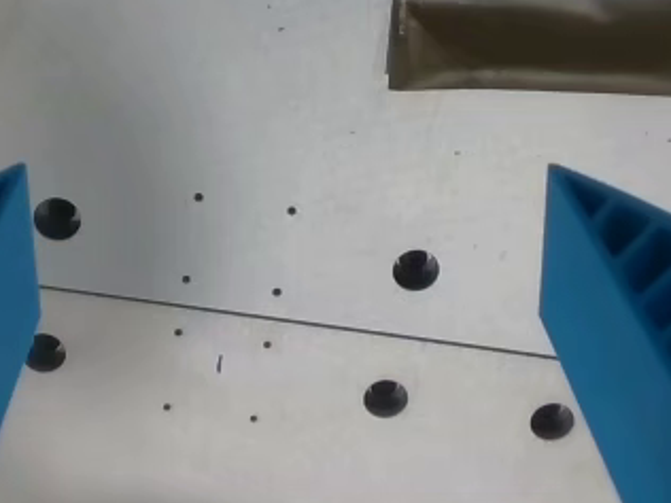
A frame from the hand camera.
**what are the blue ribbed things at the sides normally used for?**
gripping and picking things up

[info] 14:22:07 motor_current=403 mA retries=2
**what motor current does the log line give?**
the log line gives a motor current of 403 mA.

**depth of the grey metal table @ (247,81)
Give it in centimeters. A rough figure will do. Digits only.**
46

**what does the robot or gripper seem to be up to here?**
maybe approaching a brown object

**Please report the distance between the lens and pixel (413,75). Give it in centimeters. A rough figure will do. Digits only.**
46

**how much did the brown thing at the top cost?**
can't tell from the photo

